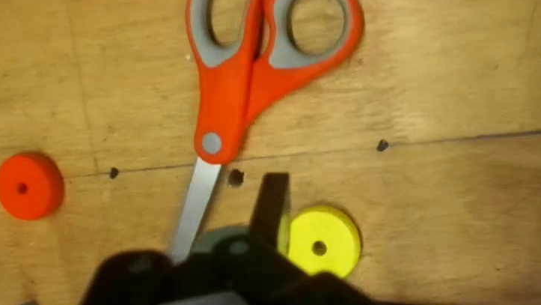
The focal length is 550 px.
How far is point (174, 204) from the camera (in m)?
0.29
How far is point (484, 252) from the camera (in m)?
0.25
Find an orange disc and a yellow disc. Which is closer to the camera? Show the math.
Orange disc: pixel (29, 182), depth ~ 29.6 cm
Yellow disc: pixel (325, 236), depth ~ 25.7 cm
Compare the depths: 25.7 < 29.6
Closer to the camera: yellow disc
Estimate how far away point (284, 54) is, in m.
0.24
